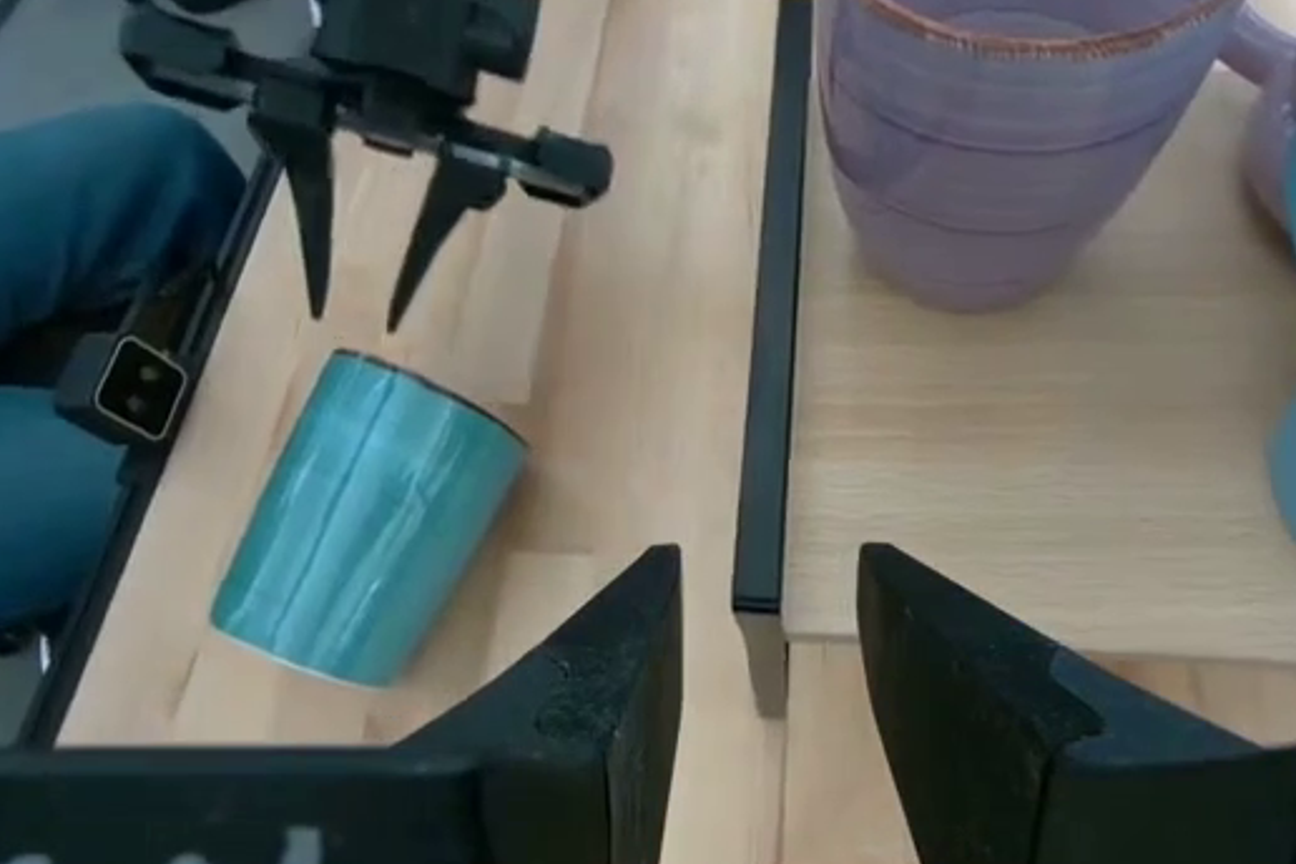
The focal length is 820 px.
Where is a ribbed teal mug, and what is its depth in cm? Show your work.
Location: (398, 465)
Opposite edges: (301, 667), (437, 387)
Apparent size = sqrt((437 - 301)^2 + (667 - 387)^2) = 311 px
Real size ≈ 11.5 cm
Distance = focal length * real size / apparent size = 820 * 11.5 / 311 = 30.3 cm
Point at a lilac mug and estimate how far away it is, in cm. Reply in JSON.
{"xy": [1005, 86], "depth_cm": 16.3}
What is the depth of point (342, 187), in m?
0.50
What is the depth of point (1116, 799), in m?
0.05
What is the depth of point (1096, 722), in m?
0.06
